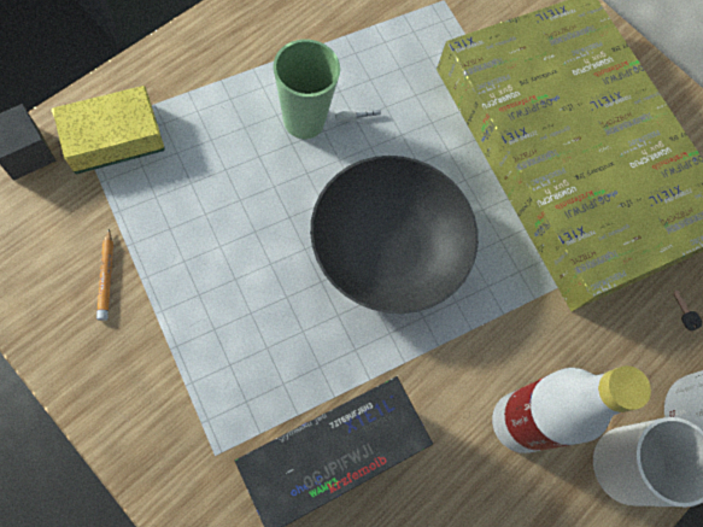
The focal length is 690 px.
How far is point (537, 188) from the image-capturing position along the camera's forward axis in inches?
28.21

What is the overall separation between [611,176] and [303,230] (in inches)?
13.08

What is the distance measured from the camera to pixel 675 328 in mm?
741

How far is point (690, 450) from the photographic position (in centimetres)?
64.3

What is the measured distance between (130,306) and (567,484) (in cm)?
46.6

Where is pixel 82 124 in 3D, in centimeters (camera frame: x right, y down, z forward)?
(-27.8, -14.4, 71.4)

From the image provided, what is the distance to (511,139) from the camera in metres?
0.73

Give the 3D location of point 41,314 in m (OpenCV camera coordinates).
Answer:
(-0.307, 0.050, 0.685)

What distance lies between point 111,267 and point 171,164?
0.426 ft

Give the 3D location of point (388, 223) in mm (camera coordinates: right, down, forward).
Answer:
(40, -43, 745)

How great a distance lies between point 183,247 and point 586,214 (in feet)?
1.37

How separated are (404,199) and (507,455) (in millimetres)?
283

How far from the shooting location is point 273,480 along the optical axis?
56.2 cm

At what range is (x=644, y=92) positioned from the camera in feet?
2.52

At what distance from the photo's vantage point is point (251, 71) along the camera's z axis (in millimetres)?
795

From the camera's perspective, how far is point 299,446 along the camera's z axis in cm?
57.2

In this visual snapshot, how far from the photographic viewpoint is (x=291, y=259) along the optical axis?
726 millimetres

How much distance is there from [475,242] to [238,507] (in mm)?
342
